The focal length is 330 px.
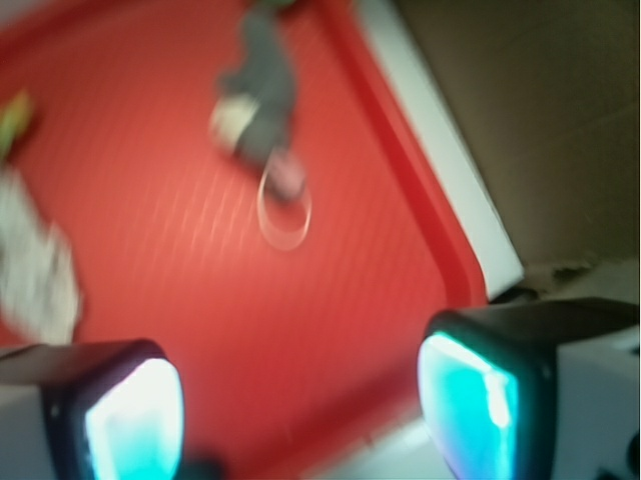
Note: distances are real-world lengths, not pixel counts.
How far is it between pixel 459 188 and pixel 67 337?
0.817ft

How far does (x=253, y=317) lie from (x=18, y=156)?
0.162 m

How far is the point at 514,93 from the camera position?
0.174 metres

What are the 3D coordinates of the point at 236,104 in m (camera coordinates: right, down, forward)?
(-0.032, -0.067, 0.156)

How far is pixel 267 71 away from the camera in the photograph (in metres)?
0.156

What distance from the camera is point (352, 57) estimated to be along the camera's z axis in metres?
0.192

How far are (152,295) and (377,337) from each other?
0.430 ft

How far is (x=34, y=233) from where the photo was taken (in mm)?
163

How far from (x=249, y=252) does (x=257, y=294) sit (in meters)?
0.024

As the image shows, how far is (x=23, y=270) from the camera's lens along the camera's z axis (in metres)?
0.162

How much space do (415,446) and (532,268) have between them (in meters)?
0.139

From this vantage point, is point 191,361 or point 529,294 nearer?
point 191,361

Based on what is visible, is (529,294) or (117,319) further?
(529,294)

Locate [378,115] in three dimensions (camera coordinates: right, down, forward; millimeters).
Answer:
(44, -77, 195)

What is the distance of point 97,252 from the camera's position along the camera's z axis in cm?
17.6

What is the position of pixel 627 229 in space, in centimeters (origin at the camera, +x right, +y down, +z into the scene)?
(16.1, -0.8, 14.8)

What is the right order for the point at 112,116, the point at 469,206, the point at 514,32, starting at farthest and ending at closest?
1. the point at 469,206
2. the point at 112,116
3. the point at 514,32

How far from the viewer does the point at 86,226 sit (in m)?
0.176

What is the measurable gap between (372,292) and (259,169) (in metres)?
0.099

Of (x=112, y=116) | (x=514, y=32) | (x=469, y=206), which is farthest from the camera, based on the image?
(x=469, y=206)

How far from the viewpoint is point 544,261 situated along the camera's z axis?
0.204m

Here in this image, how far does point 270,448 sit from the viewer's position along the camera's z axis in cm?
18.2
